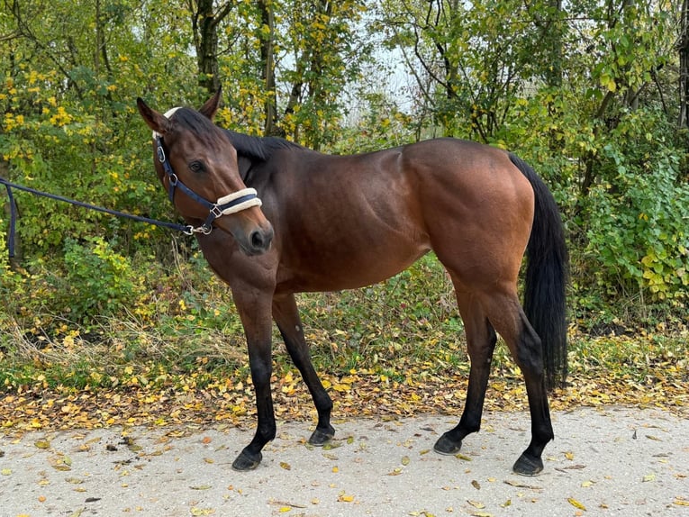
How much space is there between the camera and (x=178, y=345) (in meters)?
5.26

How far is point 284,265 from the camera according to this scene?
322cm

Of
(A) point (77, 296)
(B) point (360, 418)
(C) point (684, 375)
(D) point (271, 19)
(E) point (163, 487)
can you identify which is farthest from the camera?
(D) point (271, 19)

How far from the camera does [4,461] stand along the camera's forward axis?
11.1 ft

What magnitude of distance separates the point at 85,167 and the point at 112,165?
0.62 m

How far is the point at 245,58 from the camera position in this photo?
7.94 metres

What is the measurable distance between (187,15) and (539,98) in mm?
5089

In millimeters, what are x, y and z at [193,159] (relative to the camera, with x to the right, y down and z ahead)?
(-802, -522, 2781)

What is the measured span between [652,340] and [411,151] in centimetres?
404

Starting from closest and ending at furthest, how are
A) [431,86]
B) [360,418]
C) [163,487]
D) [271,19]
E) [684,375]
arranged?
[163,487] → [360,418] → [684,375] → [271,19] → [431,86]

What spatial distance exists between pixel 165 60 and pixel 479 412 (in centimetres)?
694

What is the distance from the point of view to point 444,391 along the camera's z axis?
4.61m

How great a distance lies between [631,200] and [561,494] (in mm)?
4803

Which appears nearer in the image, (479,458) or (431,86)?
(479,458)

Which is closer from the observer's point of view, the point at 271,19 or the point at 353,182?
the point at 353,182

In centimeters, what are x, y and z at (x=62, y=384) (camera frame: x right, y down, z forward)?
(-258, 115, 479)

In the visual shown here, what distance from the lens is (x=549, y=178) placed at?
6643 millimetres

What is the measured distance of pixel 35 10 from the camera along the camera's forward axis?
782cm

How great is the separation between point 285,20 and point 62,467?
6807mm

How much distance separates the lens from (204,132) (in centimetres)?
281

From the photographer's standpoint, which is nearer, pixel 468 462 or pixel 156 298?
pixel 468 462

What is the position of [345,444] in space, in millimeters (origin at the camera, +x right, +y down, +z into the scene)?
(6, 1254, 3539)

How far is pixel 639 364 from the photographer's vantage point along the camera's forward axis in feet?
16.3
